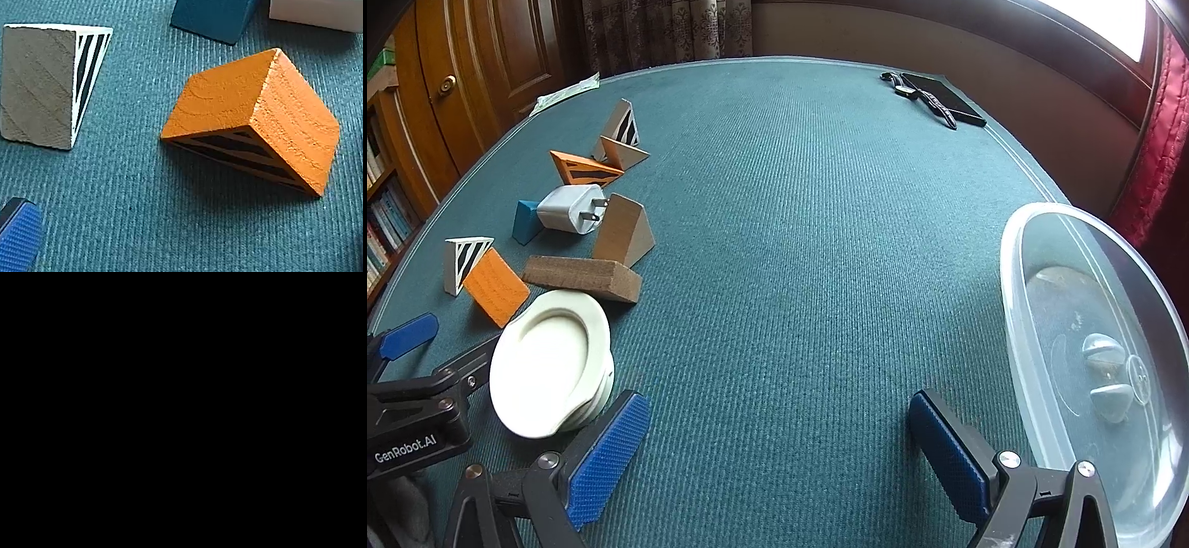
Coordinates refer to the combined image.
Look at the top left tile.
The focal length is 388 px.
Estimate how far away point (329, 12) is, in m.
0.148
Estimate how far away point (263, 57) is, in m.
0.116
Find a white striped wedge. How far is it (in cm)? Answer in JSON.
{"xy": [52, 88], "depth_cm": 12.1}
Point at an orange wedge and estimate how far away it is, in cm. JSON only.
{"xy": [254, 125], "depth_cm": 10.0}
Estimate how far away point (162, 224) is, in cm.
11.1
